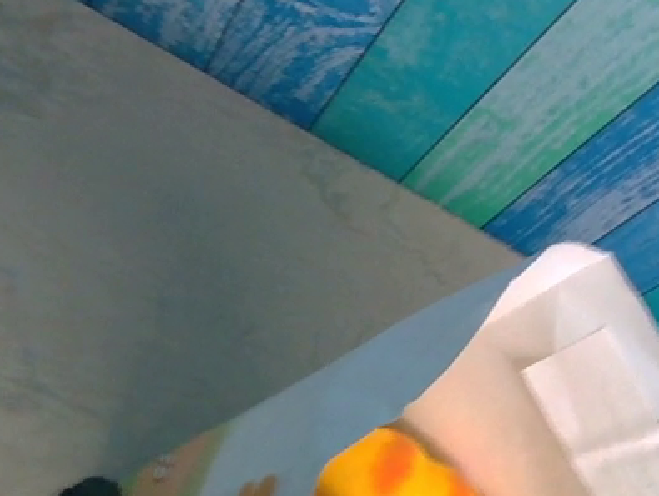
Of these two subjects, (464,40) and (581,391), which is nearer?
(581,391)

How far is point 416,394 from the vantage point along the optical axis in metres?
0.151

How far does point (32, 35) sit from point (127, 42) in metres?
0.064

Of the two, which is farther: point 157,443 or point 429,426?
point 157,443

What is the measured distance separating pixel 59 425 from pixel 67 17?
0.963 feet

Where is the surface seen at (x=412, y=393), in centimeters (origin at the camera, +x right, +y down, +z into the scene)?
(2.0, 3.4, 15.2)

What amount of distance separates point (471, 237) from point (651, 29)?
0.752 feet

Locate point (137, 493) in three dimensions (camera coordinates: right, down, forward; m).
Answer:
(-0.078, 0.100, 0.271)

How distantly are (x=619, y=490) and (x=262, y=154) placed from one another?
371 mm

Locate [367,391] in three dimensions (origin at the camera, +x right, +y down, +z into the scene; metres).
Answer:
(0.010, 0.035, 0.158)

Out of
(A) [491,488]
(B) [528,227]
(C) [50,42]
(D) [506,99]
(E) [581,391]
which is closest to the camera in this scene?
(E) [581,391]

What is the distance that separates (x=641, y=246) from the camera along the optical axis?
59.8 cm

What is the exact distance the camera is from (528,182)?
57.0 cm

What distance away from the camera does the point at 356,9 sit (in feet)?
1.589

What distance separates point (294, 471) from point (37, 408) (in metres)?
0.267

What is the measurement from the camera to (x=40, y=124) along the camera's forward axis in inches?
17.43

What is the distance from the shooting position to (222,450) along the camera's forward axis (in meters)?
0.191

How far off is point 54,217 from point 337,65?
24.0cm

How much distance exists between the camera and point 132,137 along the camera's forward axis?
0.470 metres

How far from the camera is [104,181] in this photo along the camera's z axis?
444mm

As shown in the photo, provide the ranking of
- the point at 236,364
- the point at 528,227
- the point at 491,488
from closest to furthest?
the point at 491,488 < the point at 236,364 < the point at 528,227

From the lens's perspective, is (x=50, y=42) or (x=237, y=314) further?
(x=50, y=42)

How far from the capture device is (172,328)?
0.416 meters
